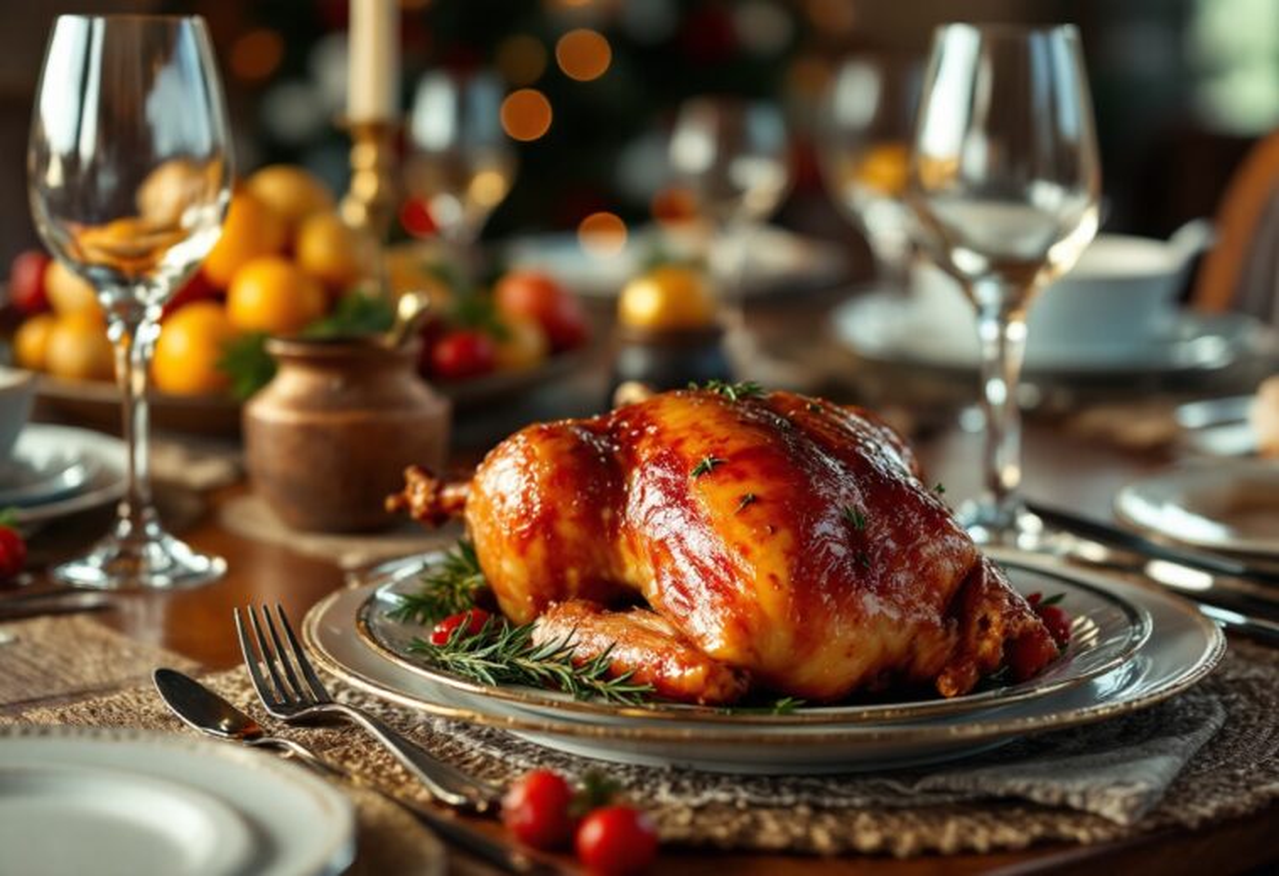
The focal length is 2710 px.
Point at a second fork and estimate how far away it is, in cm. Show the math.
Position in the image: (316, 702)
Edges: (235, 621), (491, 811)
Apparent span = sqrt((491 - 235)^2 + (811 - 621)^2) = 319 px
True span: about 10.5 cm
Distance = focal length * true span / apparent span = 2710 * 10.5 / 319 = 89.2 cm
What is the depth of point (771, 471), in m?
0.862
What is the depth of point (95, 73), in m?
1.068
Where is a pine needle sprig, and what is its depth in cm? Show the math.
Position in the image: (530, 664)
Edges: (414, 640), (652, 687)
Apparent span = sqrt((652 - 414)^2 + (687 - 640)^2) = 243 px
True span: about 7.8 cm
Distance = focal length * true span / apparent span = 2710 * 7.8 / 243 = 87.0 cm
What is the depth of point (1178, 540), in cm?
110.6
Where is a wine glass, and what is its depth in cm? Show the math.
Position in the image: (129, 223)
Edges: (124, 16), (139, 583)
Apparent span = sqrt((139 - 124)^2 + (583 - 16)^2) = 567 px
True span: about 22.7 cm
Distance = focal length * true span / apparent span = 2710 * 22.7 / 567 = 108.5 cm
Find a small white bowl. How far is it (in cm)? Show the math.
Position in the image: (1087, 296)
Edges: (928, 313), (1181, 286)
Apparent span = sqrt((1181 - 928)^2 + (313 - 286)^2) = 254 px
True span: about 14.4 cm
Distance = focal length * true span / apparent span = 2710 * 14.4 / 254 = 153.6 cm
